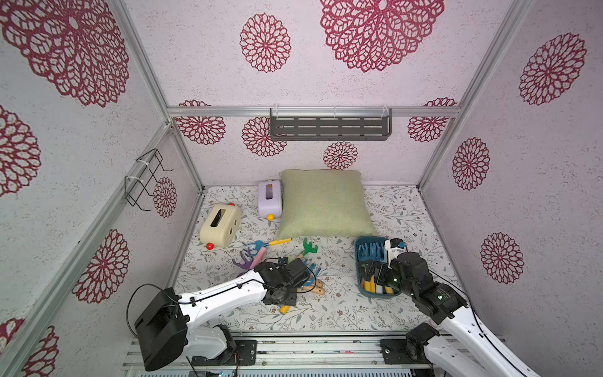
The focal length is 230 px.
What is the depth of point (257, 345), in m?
0.779
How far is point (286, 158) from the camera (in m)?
1.160
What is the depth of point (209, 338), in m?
0.574
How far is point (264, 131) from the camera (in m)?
1.039
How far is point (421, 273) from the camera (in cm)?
57.4
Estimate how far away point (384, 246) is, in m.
0.733
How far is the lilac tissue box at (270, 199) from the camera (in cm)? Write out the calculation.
Physical size: about 10.8 cm
Edge pixels: (258, 199), (281, 199)
Size in pixels = 281 - 258 = 23 px
Distance from the camera = focal length * physical size / size in pixels = 230 * 10.8 / 23 = 108.0 cm
